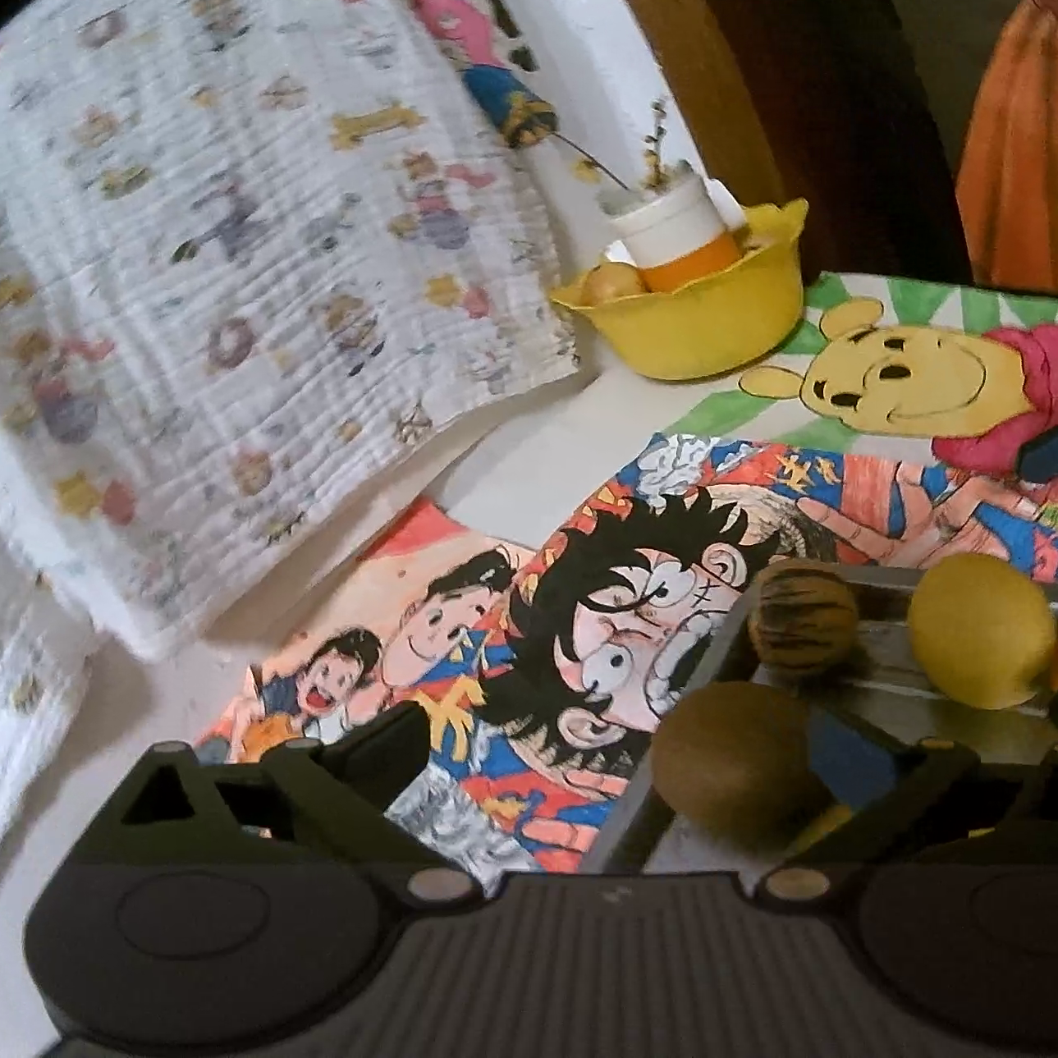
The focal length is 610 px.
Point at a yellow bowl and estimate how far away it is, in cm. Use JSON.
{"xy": [720, 322], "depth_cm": 42.1}
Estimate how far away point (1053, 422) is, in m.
0.295
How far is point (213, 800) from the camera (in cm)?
6.7
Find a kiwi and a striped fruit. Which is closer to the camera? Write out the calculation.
Kiwi: at (729, 752), depth ≈ 19.9 cm
Striped fruit: at (802, 622), depth ≈ 22.7 cm
Compare the depths: 19.9 < 22.7
Closer: kiwi
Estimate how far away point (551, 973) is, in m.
0.045
